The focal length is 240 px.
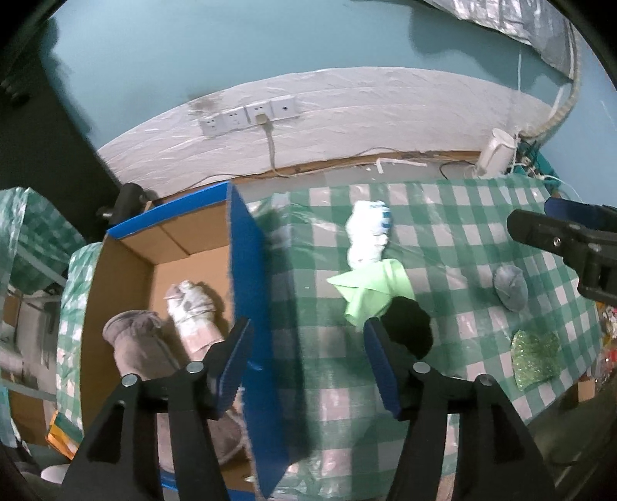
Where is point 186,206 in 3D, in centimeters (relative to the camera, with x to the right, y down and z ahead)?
(-14.4, -6.4, 25.2)

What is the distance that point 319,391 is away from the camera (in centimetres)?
21.7

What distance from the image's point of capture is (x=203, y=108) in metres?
0.613

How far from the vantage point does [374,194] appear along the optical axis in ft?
1.087

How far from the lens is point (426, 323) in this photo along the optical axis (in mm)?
220

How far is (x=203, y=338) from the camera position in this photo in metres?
0.234

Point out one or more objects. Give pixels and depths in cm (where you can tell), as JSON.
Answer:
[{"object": "green cloth", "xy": [370, 289], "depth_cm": 23.8}, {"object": "whitish rolled sock", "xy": [191, 308], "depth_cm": 24.9}, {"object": "blue cardboard box", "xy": [247, 278], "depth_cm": 21.7}, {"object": "glittery green pouch", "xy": [534, 358]}, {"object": "white-and-blue sock", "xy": [368, 235], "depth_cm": 26.8}, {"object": "grey sock", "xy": [143, 347], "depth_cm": 20.5}]

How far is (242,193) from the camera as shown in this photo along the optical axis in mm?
903

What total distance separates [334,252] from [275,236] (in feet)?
0.270

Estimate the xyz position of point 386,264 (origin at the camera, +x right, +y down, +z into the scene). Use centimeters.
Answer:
(9.5, 0.6, 26.8)

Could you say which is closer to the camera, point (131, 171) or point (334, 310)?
point (334, 310)

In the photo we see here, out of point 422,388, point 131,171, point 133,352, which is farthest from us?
point 131,171

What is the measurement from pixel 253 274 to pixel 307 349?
0.097 m

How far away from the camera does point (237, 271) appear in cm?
19.2

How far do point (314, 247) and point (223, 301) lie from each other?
137mm

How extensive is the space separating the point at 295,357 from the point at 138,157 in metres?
0.965

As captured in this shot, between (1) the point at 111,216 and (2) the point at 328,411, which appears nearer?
(2) the point at 328,411

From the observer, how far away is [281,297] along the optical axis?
0.914 feet
